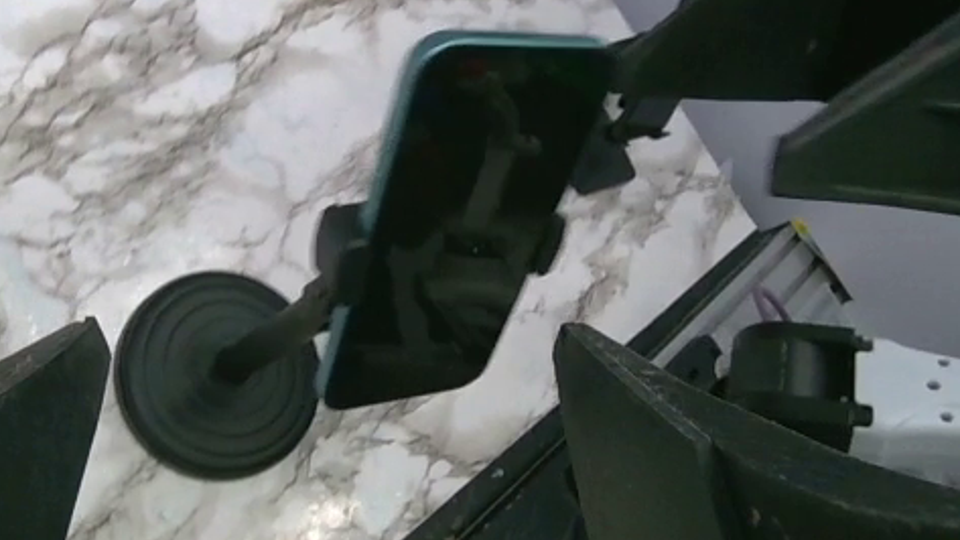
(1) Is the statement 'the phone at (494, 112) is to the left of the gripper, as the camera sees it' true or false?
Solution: False
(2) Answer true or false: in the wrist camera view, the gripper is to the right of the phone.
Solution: False
